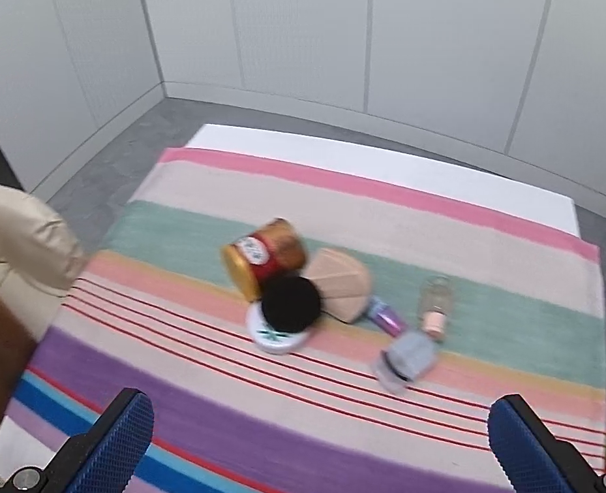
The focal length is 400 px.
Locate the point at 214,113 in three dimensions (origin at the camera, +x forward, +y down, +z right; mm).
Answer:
(1475, -515, -341)

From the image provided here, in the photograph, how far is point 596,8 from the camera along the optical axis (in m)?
0.66

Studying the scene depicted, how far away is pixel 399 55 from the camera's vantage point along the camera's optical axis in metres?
1.06

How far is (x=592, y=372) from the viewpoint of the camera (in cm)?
30.4

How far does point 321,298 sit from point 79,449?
0.920 feet

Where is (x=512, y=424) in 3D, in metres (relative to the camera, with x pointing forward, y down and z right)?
(0.084, 0.044, 0.053)

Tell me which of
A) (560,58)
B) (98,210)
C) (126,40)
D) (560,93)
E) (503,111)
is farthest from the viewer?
(126,40)

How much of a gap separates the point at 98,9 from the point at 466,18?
1192 millimetres

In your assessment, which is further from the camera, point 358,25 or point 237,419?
point 358,25

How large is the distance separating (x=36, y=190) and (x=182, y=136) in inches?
22.48

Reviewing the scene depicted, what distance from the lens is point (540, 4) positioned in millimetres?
741

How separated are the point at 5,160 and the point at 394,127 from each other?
1275 millimetres

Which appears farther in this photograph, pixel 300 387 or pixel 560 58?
pixel 560 58

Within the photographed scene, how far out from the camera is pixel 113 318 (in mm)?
373

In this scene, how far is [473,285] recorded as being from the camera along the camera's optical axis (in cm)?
37.9

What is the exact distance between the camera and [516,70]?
0.91 meters

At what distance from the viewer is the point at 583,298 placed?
358 mm

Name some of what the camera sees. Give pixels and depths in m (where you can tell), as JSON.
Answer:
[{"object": "black puff", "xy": [286, 315], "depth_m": 0.339}, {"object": "yellow lid", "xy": [239, 273], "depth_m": 0.353}, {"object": "small clear bottle", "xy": [432, 302]}, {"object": "purple tube", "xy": [383, 317], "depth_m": 0.346}, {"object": "striped cloth", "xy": [330, 429], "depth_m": 0.296}]
